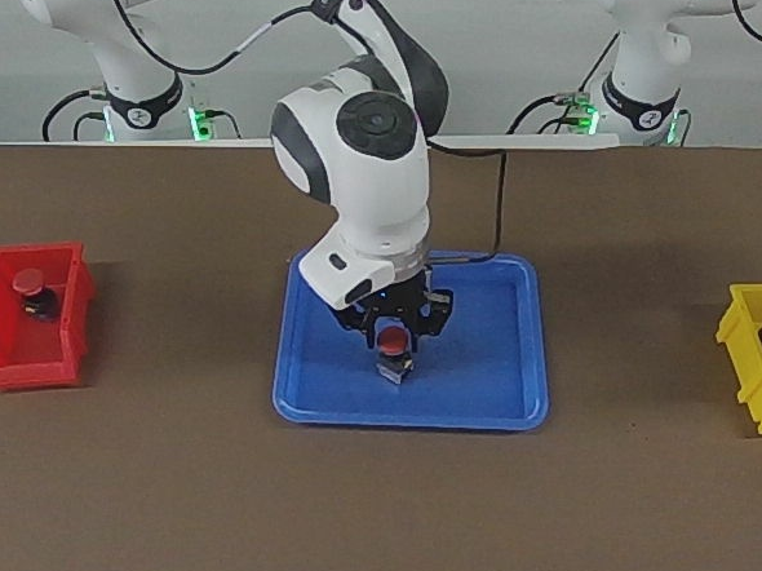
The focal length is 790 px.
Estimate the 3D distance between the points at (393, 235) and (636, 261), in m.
0.524
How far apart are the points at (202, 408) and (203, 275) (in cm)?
20.7
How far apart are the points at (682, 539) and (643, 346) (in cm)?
25.7
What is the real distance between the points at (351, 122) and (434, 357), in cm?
43.5
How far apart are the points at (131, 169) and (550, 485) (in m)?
0.769
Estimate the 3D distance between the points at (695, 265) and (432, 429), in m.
0.456
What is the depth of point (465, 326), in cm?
105.2
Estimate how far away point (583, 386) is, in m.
1.004
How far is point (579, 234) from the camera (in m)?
1.147
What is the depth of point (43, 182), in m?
1.185
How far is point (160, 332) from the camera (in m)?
1.039
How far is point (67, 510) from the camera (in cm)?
89.7
